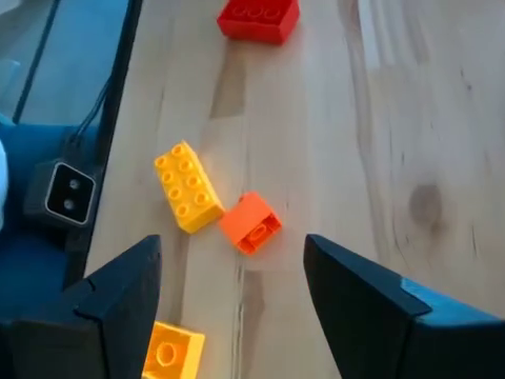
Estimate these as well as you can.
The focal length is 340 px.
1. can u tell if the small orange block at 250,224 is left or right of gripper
Right.
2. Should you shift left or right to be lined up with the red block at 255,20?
Right.
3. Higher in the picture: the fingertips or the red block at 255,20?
The red block at 255,20.
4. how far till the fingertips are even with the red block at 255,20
About 8.9 inches.
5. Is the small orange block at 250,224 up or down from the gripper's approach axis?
Down.
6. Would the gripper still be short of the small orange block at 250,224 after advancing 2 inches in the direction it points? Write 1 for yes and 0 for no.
1
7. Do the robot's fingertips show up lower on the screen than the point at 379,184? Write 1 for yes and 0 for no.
1.
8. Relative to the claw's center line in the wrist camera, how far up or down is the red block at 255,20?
Up: 3.5 inches.
